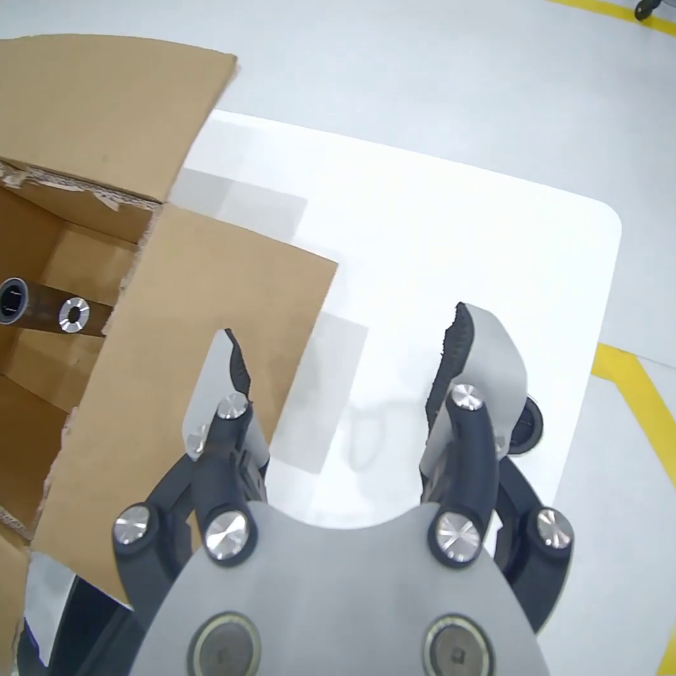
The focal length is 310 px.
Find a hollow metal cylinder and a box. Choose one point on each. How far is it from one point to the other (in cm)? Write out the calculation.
Hollow metal cylinder: at (24, 303), depth ≈ 29.0 cm
Box: at (75, 132), depth ≈ 20.8 cm
Offset in the image plane ≈ 17.8 cm
Depth offset = 29.0 - 20.8 = 8.2 cm
Straight-line distance = sqrt(offset in the image plane^2 + depth offset^2) = sqrt(17.8^2 + 8.2^2) = 19.6 cm
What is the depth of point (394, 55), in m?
1.12
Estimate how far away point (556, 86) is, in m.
1.02
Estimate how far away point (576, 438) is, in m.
0.80
